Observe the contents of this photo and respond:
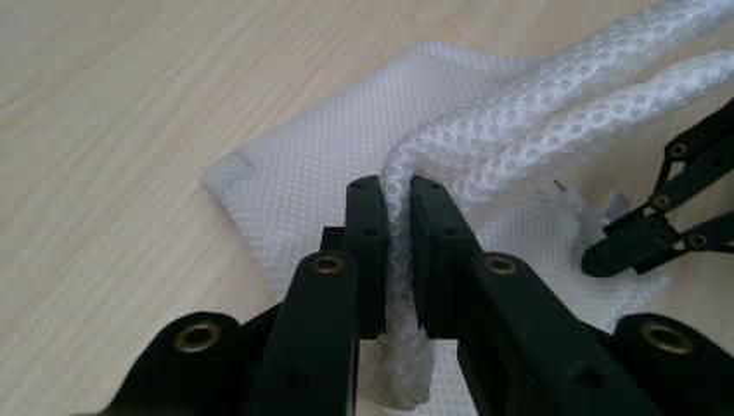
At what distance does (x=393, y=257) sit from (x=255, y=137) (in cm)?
15.3

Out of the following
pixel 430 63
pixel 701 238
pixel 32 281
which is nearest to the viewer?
pixel 701 238

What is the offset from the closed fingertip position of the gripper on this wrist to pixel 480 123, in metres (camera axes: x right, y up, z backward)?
(0.024, 0.027, -0.002)

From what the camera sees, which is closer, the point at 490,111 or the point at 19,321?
the point at 490,111

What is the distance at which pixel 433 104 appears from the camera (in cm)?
23.7

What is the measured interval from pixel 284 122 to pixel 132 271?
11.5cm

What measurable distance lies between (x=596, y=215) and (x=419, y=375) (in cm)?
17.0

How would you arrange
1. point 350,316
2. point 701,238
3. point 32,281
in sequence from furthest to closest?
point 32,281 → point 701,238 → point 350,316

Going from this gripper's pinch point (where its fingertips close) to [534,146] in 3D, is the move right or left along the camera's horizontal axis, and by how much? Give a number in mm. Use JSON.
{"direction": "right", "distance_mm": 41}

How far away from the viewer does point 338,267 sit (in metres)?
0.07

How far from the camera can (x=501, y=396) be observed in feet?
0.21

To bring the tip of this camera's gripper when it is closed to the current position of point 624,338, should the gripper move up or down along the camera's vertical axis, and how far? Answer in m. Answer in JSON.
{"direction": "down", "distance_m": 0.018}

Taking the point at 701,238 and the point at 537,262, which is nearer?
the point at 701,238

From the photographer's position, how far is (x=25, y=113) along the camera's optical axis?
219 millimetres

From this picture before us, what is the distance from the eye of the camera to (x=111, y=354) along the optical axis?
17.3 cm

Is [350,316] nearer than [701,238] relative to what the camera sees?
Yes

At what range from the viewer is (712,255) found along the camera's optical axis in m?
0.21

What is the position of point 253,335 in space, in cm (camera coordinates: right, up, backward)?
(-2.0, -2.2, -6.6)

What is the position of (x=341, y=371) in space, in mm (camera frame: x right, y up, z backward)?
(-3, -22, -50)

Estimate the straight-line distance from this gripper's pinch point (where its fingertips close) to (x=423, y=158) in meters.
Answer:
0.02

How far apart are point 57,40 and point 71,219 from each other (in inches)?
5.16

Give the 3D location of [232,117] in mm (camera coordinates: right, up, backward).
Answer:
(-82, 55, -228)

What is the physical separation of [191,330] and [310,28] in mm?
247

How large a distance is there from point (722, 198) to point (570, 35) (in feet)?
0.48

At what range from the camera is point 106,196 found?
202 mm

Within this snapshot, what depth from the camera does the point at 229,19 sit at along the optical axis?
25.9cm

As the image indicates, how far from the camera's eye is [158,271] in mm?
189
